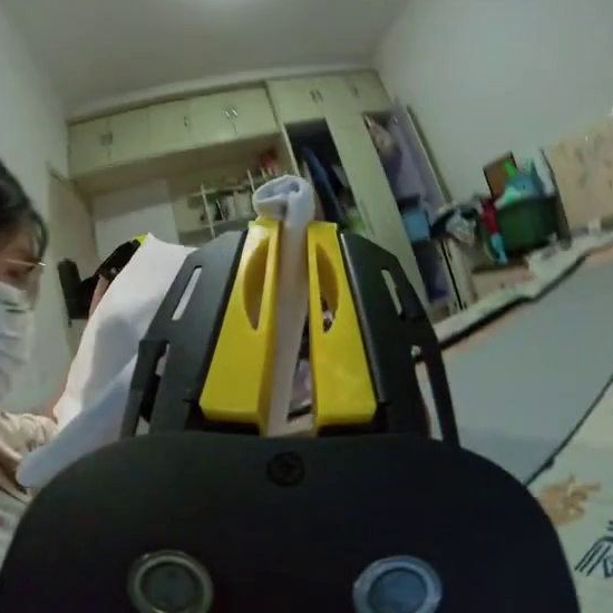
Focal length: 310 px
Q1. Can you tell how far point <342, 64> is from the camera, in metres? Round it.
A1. 4.14

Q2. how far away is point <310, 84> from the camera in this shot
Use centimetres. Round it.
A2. 404

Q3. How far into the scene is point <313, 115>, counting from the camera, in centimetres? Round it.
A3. 403

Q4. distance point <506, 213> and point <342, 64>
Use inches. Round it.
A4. 144

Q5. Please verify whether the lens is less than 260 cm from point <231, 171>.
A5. Nope

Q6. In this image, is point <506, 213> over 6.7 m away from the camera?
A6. Nope

